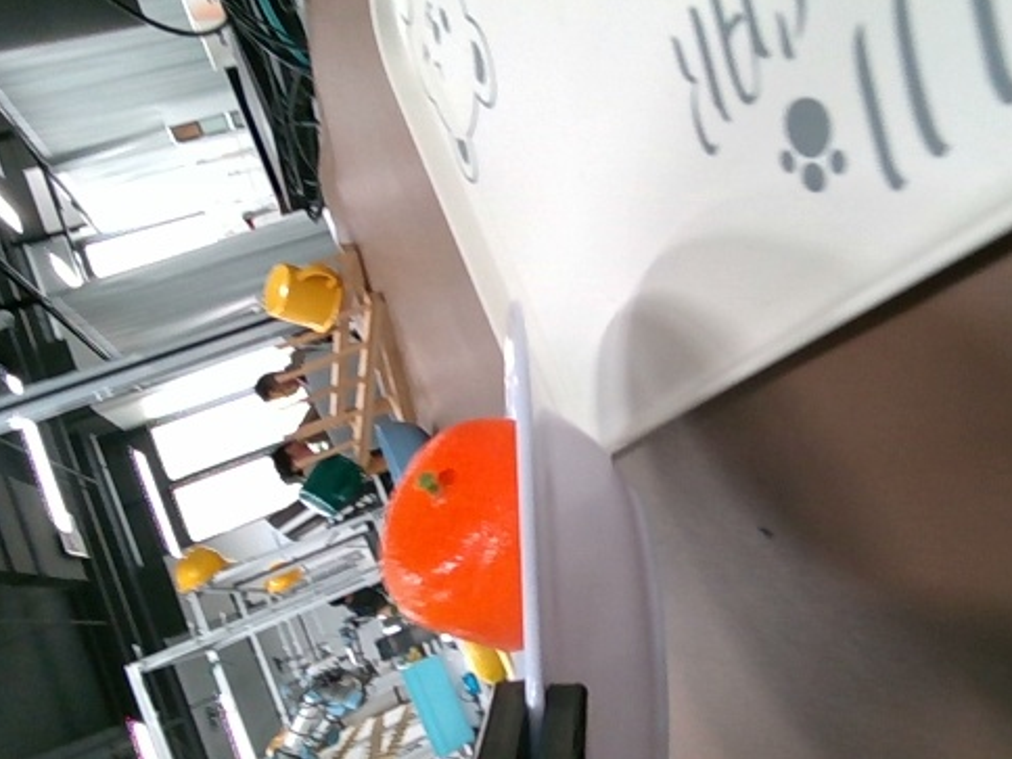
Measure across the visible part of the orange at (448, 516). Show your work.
Real span ≈ 6.2 cm
Opposite edges: (446, 430), (453, 635)
Span in the image = sqrt((453 - 446)^2 + (635 - 430)^2) = 205 px
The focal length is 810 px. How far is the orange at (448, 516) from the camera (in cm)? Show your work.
Depth = focal length * real span / span in the image = 810 * 6.2 / 205 = 24.5 cm
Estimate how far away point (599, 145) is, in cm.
26.0
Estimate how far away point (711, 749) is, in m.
0.394
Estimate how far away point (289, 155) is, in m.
1.002
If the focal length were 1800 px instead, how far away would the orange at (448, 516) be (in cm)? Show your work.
Depth = focal length * real span / span in the image = 1800 * 6.2 / 205 = 54.4 cm
